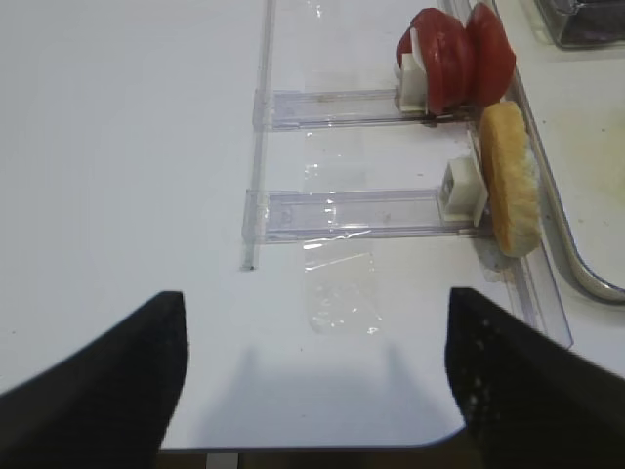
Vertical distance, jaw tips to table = 16.0 centimeters
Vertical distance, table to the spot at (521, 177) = 8.4 centimeters
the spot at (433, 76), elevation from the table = 4.4 centimeters
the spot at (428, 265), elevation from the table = 0.0 centimeters
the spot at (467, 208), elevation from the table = 1.9 centimeters
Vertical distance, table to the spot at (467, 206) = 2.1 centimeters
